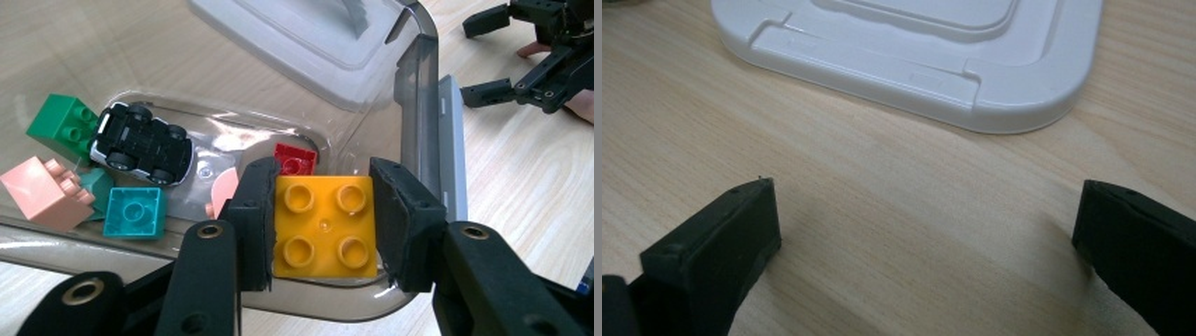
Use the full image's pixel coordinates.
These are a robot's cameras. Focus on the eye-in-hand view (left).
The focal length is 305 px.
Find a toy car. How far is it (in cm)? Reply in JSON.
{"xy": [141, 145], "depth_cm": 20.2}
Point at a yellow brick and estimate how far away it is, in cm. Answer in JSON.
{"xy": [322, 225], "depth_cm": 9.9}
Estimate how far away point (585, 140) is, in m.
0.299
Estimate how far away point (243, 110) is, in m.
0.268
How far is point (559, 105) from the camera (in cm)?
24.1
